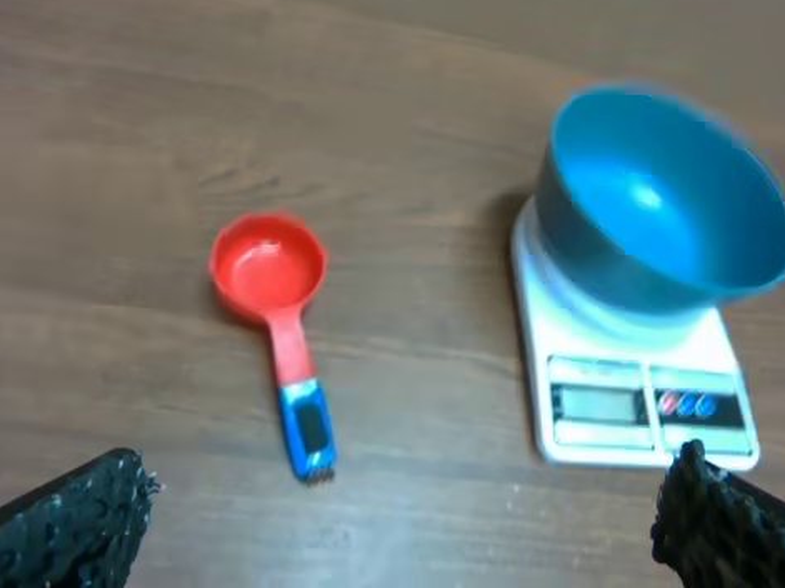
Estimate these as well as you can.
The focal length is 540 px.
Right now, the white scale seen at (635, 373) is 28.9 cm from the gripper tips.
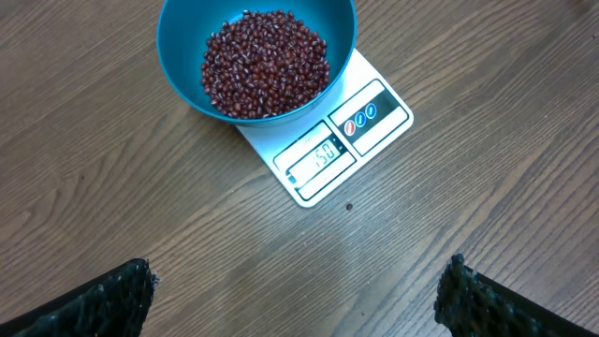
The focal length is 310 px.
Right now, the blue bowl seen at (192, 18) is 28.3 cm from the gripper tips.
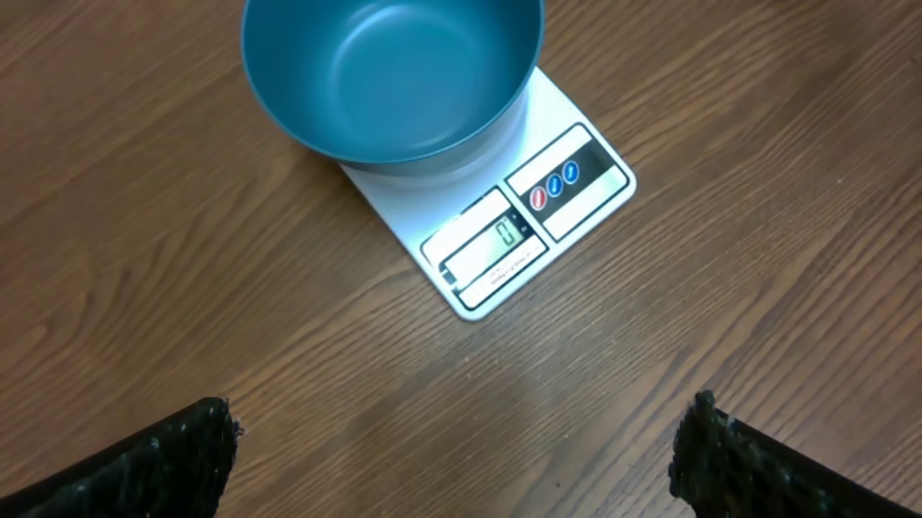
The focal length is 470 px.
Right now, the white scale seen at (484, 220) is 22.4 cm from the gripper tips.
